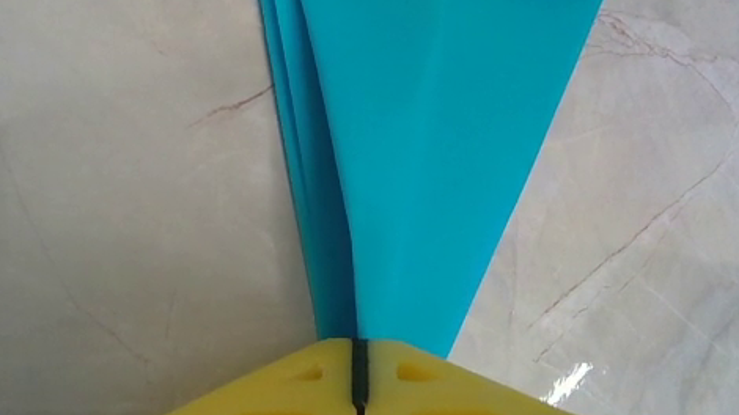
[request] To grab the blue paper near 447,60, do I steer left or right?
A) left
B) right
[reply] B
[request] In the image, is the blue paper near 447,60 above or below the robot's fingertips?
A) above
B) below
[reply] A
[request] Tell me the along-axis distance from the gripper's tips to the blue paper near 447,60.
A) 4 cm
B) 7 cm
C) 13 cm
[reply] A
